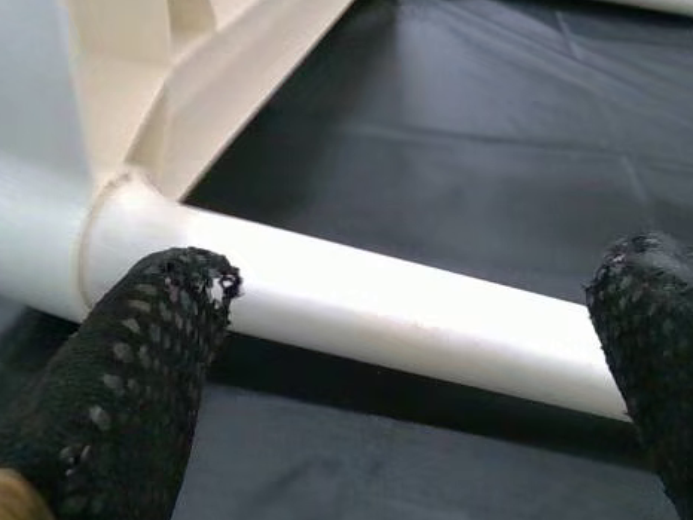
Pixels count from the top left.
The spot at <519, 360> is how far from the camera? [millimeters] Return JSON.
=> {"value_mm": 185}
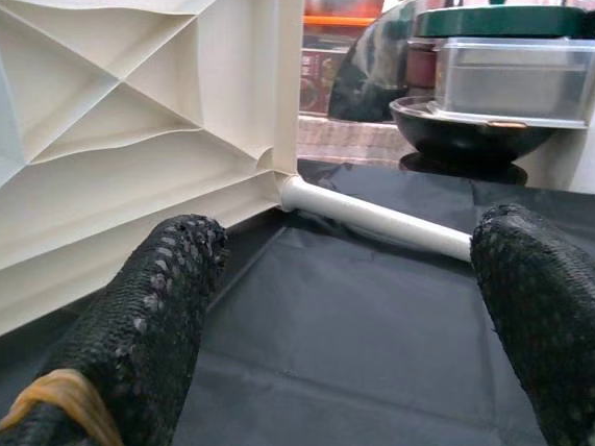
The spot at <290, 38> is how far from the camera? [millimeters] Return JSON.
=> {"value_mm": 461}
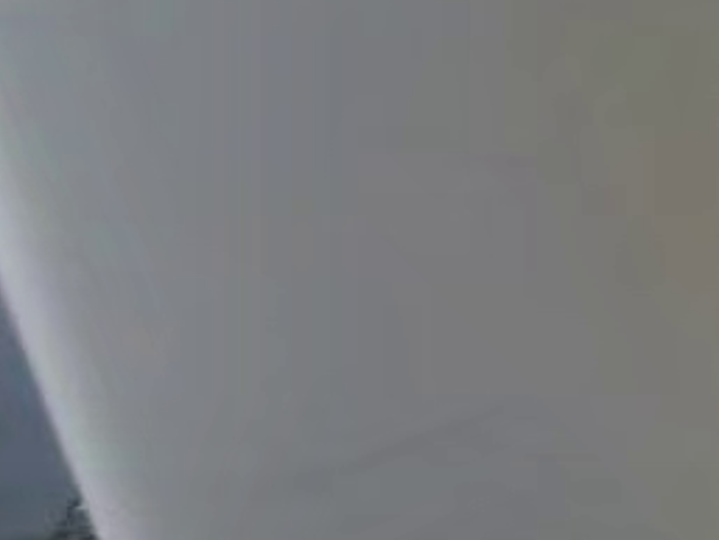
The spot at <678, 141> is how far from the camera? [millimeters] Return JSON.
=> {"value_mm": 47}
